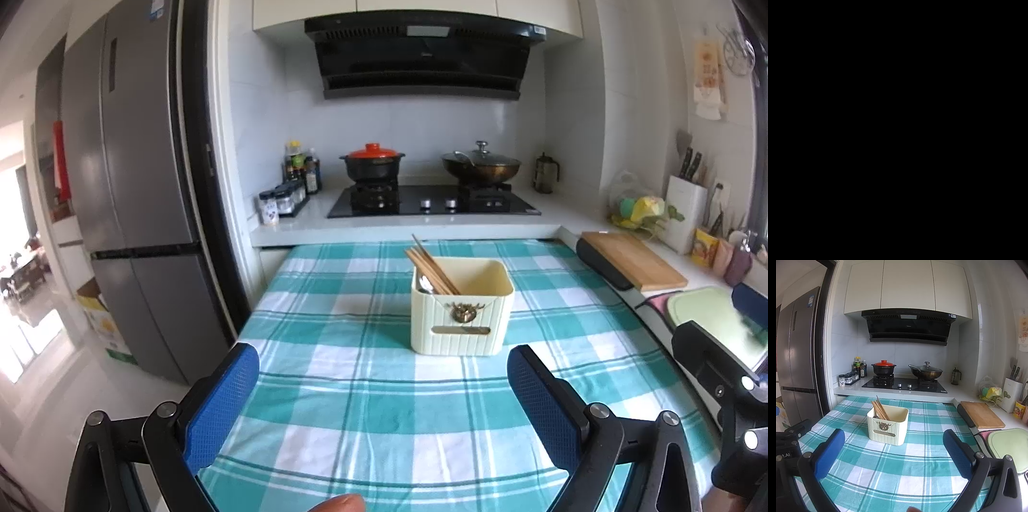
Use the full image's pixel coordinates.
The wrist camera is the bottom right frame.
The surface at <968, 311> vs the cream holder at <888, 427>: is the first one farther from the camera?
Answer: yes
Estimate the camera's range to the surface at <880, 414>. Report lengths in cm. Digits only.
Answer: 52.8
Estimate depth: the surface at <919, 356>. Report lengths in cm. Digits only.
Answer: 140.3
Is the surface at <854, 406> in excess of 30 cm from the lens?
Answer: yes
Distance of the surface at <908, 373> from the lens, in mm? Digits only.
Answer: 1466
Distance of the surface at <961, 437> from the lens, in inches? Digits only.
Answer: 20.5
